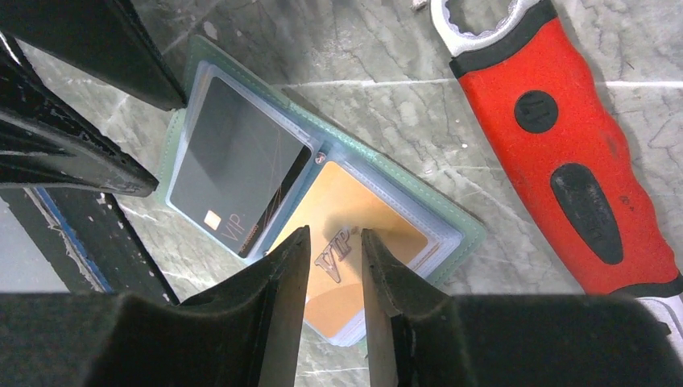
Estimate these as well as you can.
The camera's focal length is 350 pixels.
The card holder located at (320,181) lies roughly 2.4 cm from the fingertips.
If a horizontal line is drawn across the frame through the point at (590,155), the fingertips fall below it.
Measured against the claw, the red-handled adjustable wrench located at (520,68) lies right.
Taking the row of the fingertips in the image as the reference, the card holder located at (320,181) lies above it.
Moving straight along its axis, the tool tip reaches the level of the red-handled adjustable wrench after 1.9 cm.
